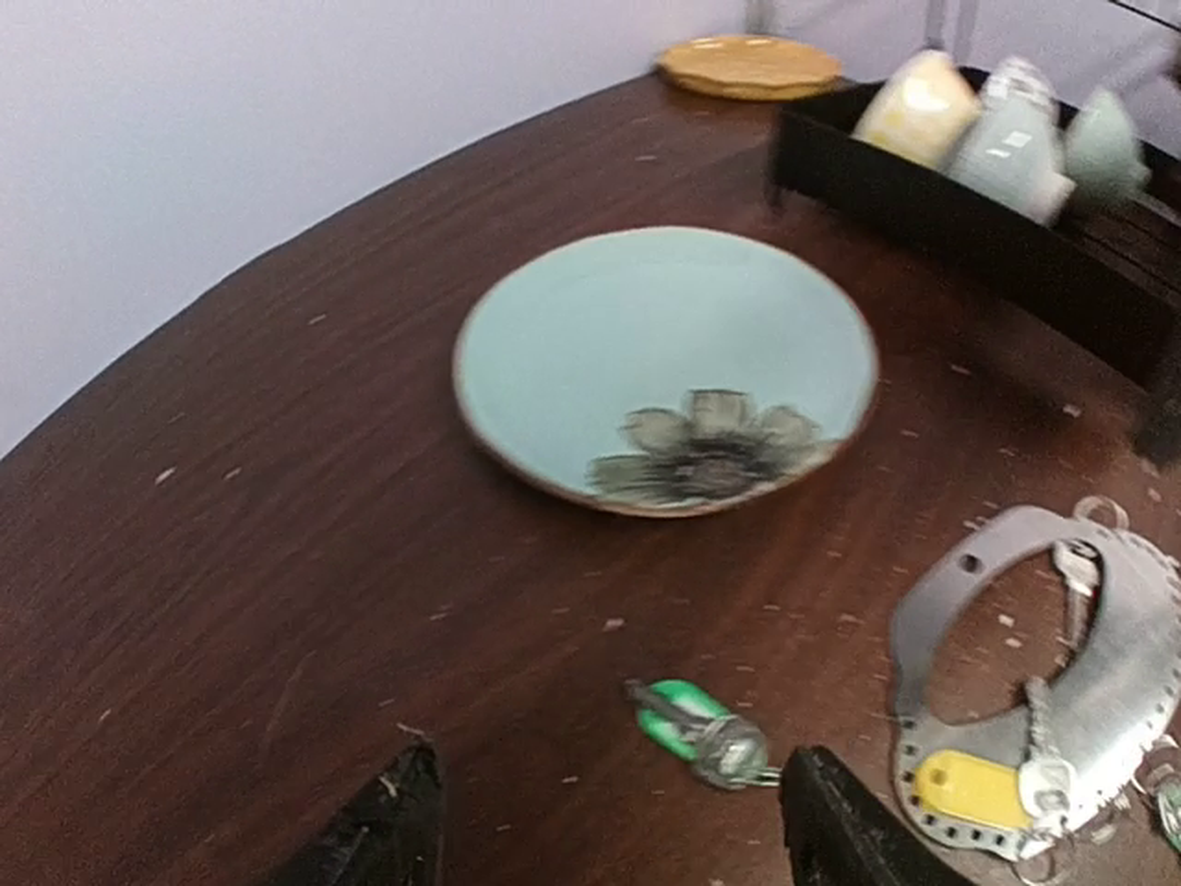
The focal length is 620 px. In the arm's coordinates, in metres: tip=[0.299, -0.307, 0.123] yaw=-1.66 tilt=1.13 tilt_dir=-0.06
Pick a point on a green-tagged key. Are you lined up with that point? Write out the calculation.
Green-tagged key: pixel (683, 718)
Going straight down, the gripper lands at: (640, 837)
Offset right in the picture ≈ 0.015 m
Offset up in the picture ≈ 0.041 m
Picture right, in the arm's axes = (cos(yaw), sin(yaw)) = (cos(-1.66), sin(-1.66)) = (-0.089, -0.996)
Picture up, in the arm's axes = (-sin(yaw), cos(yaw)) = (0.996, -0.089)
Move = offset right × picture right + offset up × picture up = 0.015 × (-0.089, -0.996) + 0.041 × (0.996, -0.089) = (0.040, -0.019) m
New position = tip + move = (0.299, -0.307) + (0.040, -0.019) = (0.339, -0.326) m
Distance to move = √(0.040² + (-0.019)²) = 0.044 m
Lined up (within 0.02 m)? 0.044 ≥ 0.02, so no
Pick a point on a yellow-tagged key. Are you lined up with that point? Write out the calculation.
Yellow-tagged key: pixel (962, 785)
Going straight down, the gripper lands at: (640, 837)
Offset right in the picture ≈ 0.111 m
Offset up in the picture ≈ 0.005 m
Picture right, in the arm's axes = (cos(yaw), sin(yaw)) = (cos(-1.66), sin(-1.66)) = (-0.089, -0.996)
Picture up, in the arm's axes = (-sin(yaw), cos(yaw)) = (0.996, -0.089)
Move = offset right × picture right + offset up × picture up = 0.111 × (-0.089, -0.996) + 0.005 × (0.996, -0.089) = (-0.005, -0.111) m
New position = tip + move = (0.299, -0.307) + (-0.005, -0.111) = (0.294, -0.418) m
Distance to move = √((-0.005)² + (-0.111)²) = 0.111 m
Lined up (within 0.02 m)? 0.111 ≥ 0.02, so no
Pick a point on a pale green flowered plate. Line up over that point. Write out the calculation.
Pale green flowered plate: pixel (654, 370)
Going straight down, the gripper lands at: (640, 837)
Offset right in the picture ≈ 0.011 m
Offset up in the picture ≈ 0.203 m
Picture right, in the arm's axes = (cos(yaw), sin(yaw)) = (cos(-1.66), sin(-1.66)) = (-0.089, -0.996)
Picture up, in the arm's axes = (-sin(yaw), cos(yaw)) = (0.996, -0.089)
Move = offset right × picture right + offset up × picture up = 0.011 × (-0.089, -0.996) + 0.203 × (0.996, -0.089) = (0.201, -0.029) m
New position = tip + move = (0.299, -0.307) + (0.201, -0.029) = (0.500, -0.336) m
Distance to move = √(0.201² + (-0.029)²) = 0.203 m
Lined up before moving (within 0.02 m)? 0.203 ≥ 0.02, so no
